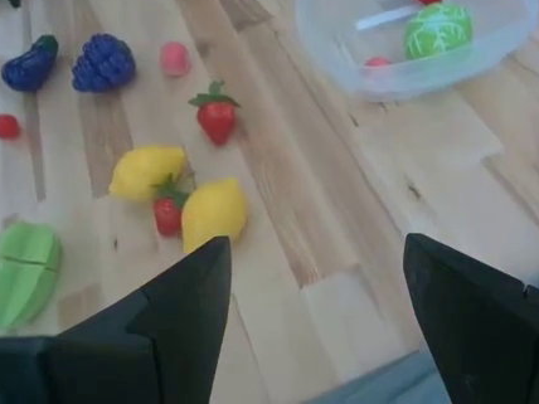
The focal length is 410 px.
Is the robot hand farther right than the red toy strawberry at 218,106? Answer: Yes.
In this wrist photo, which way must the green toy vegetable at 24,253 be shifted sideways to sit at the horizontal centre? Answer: Right.
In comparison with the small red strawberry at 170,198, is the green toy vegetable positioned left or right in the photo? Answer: Left.
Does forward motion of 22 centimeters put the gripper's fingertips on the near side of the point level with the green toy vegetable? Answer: No.
